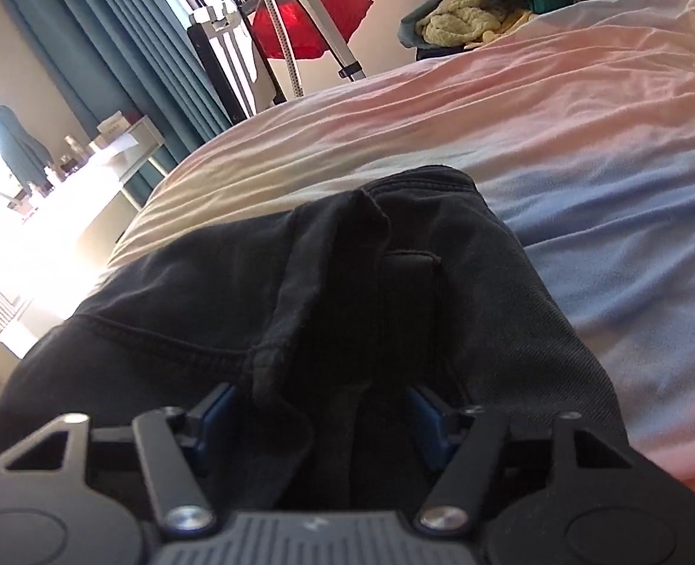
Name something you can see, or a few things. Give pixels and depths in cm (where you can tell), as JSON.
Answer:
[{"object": "bedsheet", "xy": [604, 129], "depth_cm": 29.4}, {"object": "trousers", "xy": [517, 299]}]

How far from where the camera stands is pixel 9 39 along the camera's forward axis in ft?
4.493

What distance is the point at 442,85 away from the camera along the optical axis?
46.9 cm

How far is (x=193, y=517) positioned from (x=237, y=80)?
3.841ft

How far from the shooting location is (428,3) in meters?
1.256

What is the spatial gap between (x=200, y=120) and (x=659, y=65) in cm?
180.8

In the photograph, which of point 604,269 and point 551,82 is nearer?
point 604,269

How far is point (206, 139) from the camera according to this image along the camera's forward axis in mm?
1861

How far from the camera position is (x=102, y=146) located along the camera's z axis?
155.9 centimetres

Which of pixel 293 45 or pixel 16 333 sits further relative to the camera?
pixel 293 45

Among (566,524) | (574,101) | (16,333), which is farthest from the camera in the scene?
(16,333)

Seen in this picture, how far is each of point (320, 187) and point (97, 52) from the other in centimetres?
186.6

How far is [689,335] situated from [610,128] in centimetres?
20.8

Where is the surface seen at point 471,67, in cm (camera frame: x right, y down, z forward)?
(15.2, -25.8, 47.0)

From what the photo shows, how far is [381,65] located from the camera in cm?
166.5

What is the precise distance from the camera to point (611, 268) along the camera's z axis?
0.209 metres

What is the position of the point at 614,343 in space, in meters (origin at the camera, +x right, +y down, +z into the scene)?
(0.127, 0.028, 0.178)

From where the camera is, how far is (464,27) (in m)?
1.170
